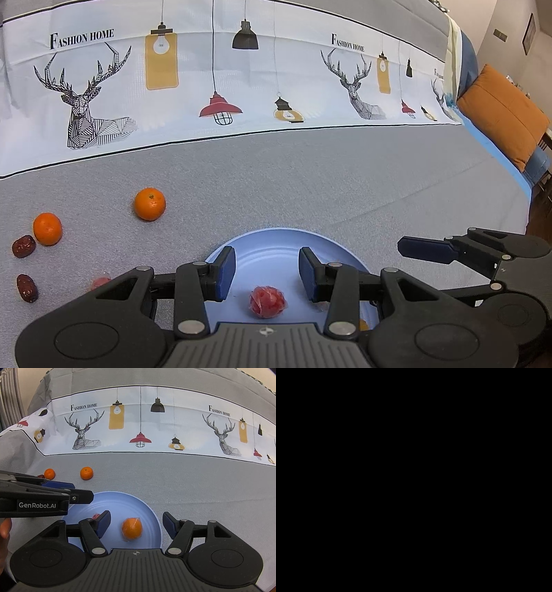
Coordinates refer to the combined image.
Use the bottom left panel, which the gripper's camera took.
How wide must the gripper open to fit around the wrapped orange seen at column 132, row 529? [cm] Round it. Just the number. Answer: 4
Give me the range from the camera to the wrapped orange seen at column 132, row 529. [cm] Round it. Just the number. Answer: 21
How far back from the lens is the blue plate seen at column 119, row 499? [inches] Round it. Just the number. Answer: 11
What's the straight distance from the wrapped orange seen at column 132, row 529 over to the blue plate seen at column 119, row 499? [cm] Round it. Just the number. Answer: 9
